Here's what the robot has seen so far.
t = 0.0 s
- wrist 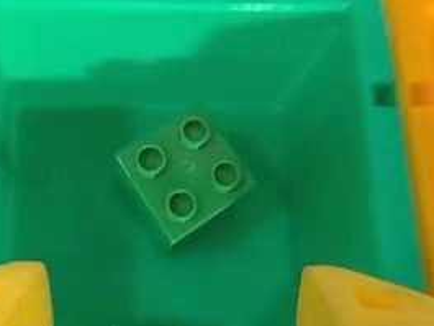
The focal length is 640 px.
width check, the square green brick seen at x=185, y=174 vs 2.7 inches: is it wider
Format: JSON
{"result": false}

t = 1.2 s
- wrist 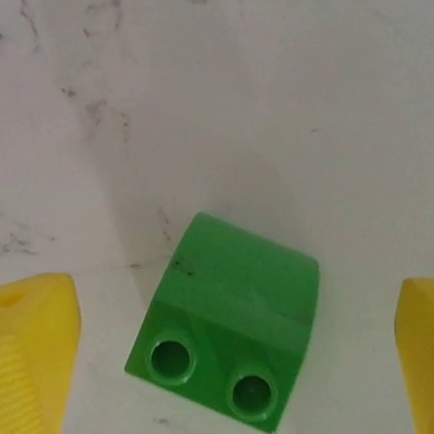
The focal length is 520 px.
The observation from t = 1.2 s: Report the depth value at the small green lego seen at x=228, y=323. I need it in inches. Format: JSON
{"result_in": 3.8}

